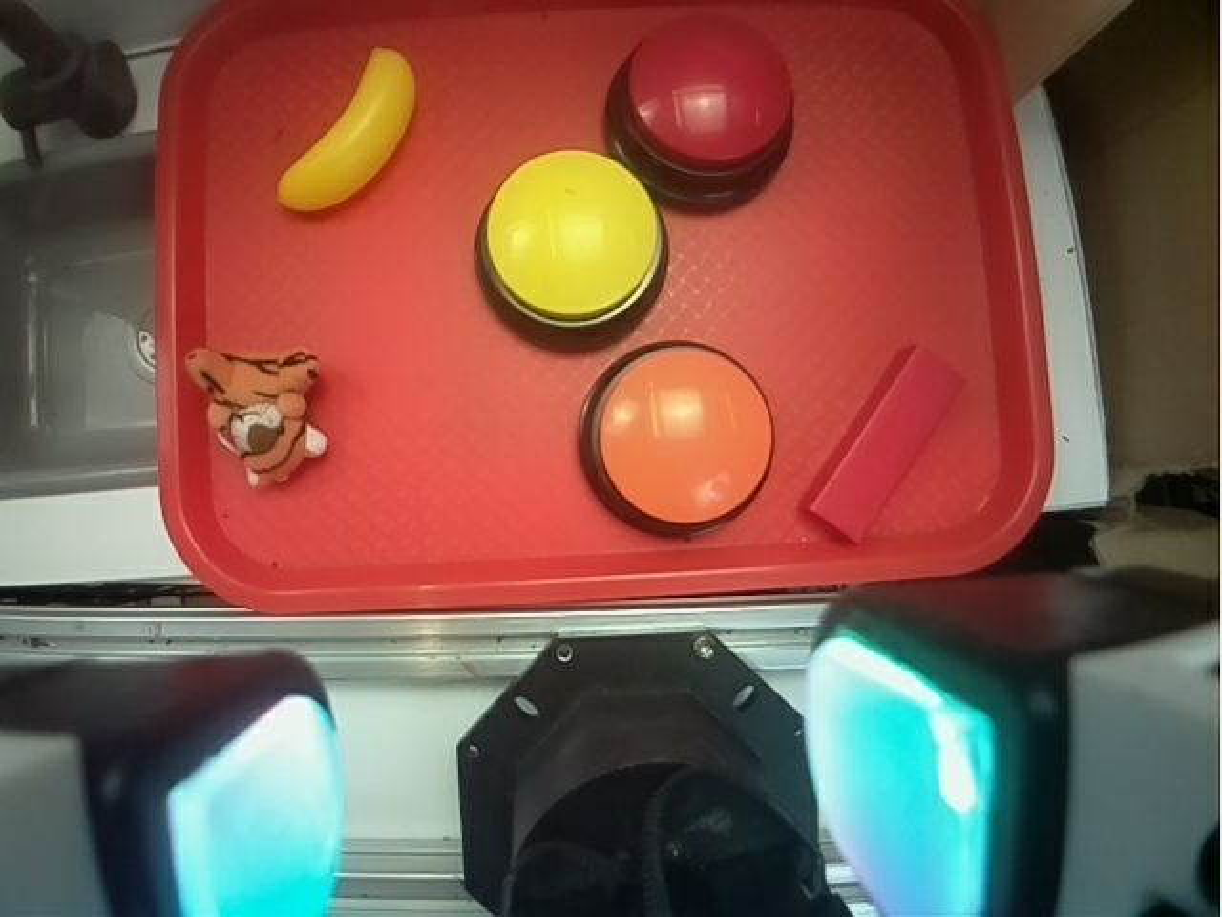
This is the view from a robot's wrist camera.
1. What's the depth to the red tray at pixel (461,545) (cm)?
Looks like 29.8 cm.
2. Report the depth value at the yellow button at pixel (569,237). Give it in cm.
Close to 27.1 cm.
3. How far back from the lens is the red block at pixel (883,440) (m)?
Roughly 0.294 m.
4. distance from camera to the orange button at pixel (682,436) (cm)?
Somewhere near 26.9 cm.
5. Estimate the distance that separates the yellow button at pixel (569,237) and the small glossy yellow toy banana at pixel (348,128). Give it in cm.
Roughly 12.0 cm in a straight line.
